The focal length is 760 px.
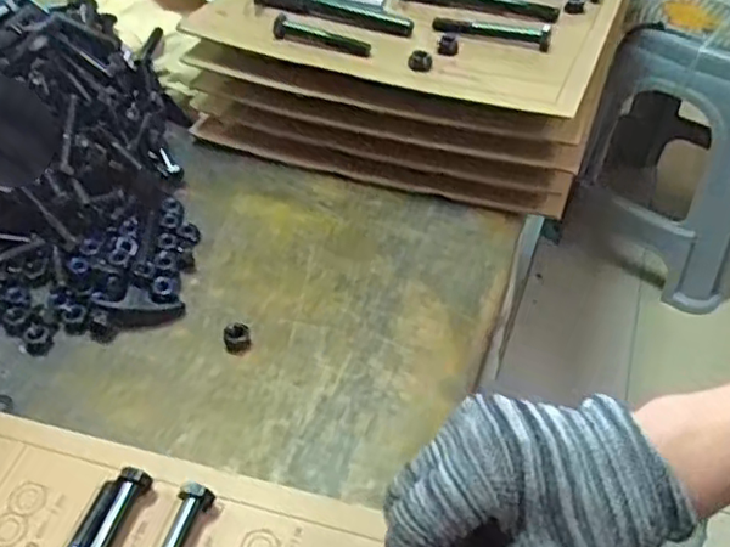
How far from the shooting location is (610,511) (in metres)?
0.28

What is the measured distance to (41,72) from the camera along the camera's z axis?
532mm

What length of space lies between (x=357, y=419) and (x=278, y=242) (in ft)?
0.54

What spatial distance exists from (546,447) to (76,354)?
30.3 centimetres

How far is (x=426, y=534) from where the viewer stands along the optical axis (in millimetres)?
279

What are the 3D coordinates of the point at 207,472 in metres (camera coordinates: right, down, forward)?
(-0.075, 0.094, 0.361)

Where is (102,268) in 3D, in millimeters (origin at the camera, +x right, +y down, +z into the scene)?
(-173, -4, 496)

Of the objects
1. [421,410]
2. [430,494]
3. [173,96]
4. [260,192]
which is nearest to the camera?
[430,494]

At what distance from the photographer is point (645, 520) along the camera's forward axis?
0.28m

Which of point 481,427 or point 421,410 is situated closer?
point 481,427

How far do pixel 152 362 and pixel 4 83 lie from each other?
0.23m

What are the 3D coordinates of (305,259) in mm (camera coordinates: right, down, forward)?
(-41, -10, 526)

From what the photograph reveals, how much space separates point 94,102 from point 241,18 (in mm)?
131

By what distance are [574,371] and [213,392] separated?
133.6cm

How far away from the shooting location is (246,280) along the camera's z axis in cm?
51.3

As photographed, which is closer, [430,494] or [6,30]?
[430,494]

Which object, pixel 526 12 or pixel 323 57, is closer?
pixel 323 57

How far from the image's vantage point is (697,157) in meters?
2.14

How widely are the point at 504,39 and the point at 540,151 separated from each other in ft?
0.37

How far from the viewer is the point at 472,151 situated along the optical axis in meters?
0.54

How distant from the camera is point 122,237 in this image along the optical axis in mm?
520

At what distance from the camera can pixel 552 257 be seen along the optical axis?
1.62 m

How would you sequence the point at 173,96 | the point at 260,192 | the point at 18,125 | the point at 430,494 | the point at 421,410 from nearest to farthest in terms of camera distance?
the point at 430,494, the point at 421,410, the point at 18,125, the point at 260,192, the point at 173,96
